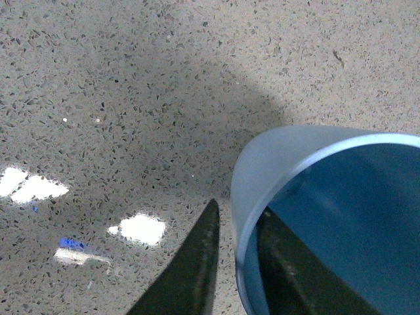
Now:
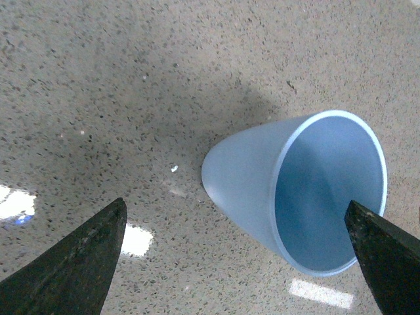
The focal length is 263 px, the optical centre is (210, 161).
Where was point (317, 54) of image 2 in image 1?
[370, 21]
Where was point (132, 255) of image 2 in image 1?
[147, 247]
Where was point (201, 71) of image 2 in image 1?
[235, 34]
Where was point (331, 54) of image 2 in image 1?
[386, 22]
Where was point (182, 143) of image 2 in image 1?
[210, 118]
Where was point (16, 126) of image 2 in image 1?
[15, 87]
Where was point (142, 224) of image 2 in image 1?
[160, 212]
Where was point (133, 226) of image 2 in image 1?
[150, 213]
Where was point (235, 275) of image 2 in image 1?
hidden
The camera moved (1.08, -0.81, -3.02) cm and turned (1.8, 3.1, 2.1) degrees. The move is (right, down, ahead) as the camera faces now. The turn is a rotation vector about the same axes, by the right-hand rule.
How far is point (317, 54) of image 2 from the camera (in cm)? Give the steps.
Same point in image 1: (370, 21)
Lens distortion: small
Corrected for the turn = (370, 21) rotated by (-1.8, -3.1, -2.1) degrees = (344, 30)
Parallax in x = 344 - 317 = 27 px
Pixels from centre = 344 - 210 = 134 px
Depth = (focal length · move right - pixels from centre · move ahead) / parallax = (263 · 1.08 - 134 · (-3.02)) / 27 = (284.04 - (-404.68)) / 27 = 688.72 / 27 = 25.5 cm
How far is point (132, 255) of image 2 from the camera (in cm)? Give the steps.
Same point in image 1: (147, 247)
Lens distortion: small
Corrected for the turn = (147, 247) rotated by (-1.8, -3.1, -2.1) degrees = (134, 260)
Parallax in y = 260 - 255 = 5 px, too small to triangulate
Estimated depth ≈ 18.3 cm
